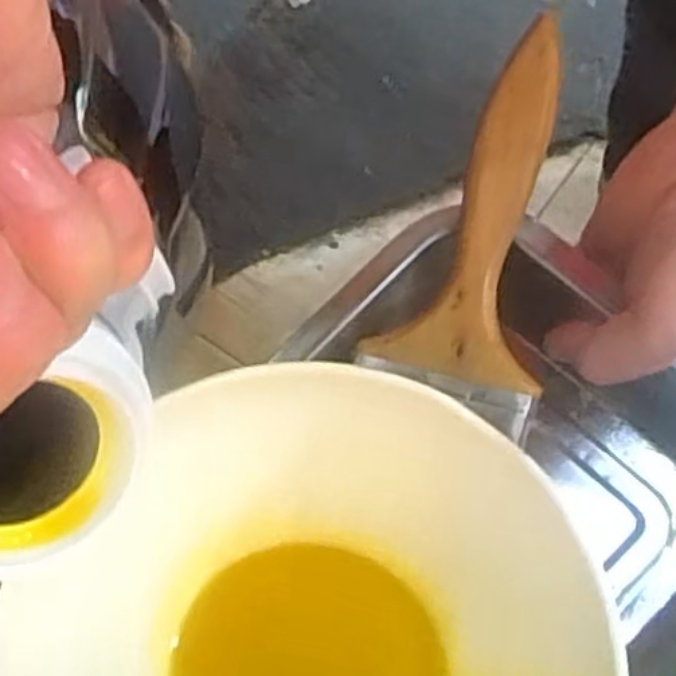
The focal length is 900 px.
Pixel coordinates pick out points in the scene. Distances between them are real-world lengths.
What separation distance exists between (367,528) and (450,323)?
81 mm

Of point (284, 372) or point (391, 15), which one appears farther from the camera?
point (391, 15)

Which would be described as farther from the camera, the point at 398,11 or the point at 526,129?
the point at 398,11

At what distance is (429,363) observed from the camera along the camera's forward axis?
1.108 feet

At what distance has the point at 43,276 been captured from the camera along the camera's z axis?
0.155 meters

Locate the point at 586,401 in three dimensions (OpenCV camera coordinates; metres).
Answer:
(0.097, 0.026, 0.362)

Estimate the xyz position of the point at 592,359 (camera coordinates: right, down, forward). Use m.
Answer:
(0.090, 0.009, 0.329)

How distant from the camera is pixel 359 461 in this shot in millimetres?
313

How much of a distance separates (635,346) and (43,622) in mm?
216

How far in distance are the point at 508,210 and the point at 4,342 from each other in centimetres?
22.3

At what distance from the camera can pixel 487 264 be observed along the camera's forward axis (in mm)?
337

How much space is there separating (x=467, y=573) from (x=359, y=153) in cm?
49.2

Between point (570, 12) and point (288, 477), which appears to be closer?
point (288, 477)

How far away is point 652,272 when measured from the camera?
1.054ft

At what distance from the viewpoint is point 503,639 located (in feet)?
0.952

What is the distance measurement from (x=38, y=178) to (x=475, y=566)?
0.208 metres

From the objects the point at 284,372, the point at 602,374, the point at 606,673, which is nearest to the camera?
the point at 606,673

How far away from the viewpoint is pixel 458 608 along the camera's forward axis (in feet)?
1.010

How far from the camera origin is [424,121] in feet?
2.425

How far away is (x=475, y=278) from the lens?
338 millimetres

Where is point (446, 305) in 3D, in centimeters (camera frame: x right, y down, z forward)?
(3.9, -1.1, 33.8)

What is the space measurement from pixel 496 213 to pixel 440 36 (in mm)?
453

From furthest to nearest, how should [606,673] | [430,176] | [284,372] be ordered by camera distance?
[430,176]
[284,372]
[606,673]
